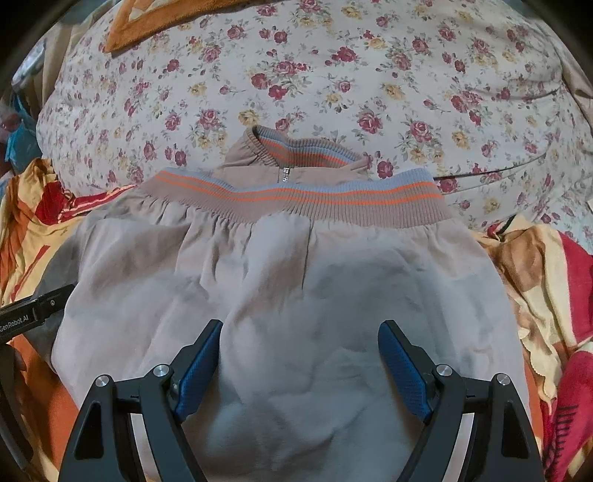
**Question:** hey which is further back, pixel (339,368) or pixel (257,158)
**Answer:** Pixel (257,158).

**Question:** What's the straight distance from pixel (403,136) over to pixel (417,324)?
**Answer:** About 8.3in.

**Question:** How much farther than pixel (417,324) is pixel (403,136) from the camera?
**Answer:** About 3.9in.

